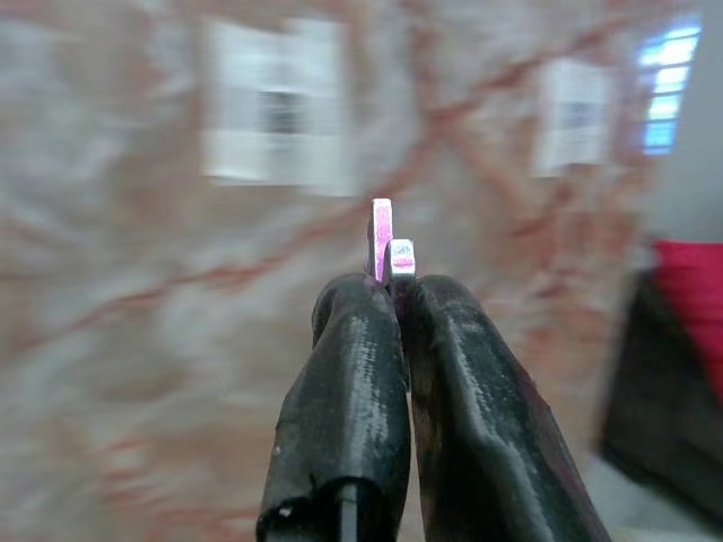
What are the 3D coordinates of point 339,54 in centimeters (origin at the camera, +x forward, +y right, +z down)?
(29.5, -1.5, -13.7)

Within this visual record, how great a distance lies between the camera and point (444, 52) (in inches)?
13.17

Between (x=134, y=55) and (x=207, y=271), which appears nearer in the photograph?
(x=134, y=55)

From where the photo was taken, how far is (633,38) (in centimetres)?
43.8

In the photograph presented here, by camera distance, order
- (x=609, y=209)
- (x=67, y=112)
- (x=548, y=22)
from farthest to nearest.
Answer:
1. (x=609, y=209)
2. (x=548, y=22)
3. (x=67, y=112)

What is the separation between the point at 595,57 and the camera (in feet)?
1.372

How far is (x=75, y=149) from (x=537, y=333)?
17.84 inches

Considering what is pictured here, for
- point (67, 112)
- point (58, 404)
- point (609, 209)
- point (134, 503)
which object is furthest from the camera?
point (609, 209)

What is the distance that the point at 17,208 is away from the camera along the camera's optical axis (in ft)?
0.757

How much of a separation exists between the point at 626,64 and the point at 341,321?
1.646 feet

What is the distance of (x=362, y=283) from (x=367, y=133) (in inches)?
10.10

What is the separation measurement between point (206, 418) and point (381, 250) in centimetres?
25.9

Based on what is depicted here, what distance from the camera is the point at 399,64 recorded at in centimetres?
31.9

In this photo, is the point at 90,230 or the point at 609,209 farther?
the point at 609,209

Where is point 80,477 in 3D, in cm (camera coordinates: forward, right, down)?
(28.4, -17.9, 13.6)

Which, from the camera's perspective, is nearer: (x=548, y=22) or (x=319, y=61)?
(x=319, y=61)

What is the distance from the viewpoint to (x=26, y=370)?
252 mm

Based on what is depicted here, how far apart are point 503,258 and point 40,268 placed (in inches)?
14.30

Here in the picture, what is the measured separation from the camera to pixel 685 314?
823 mm

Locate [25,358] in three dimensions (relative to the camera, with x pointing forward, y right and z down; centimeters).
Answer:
(25.0, -18.9, 5.4)

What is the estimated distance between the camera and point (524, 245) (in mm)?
443

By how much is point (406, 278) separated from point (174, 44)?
22.4cm

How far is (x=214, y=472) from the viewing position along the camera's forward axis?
0.330 metres
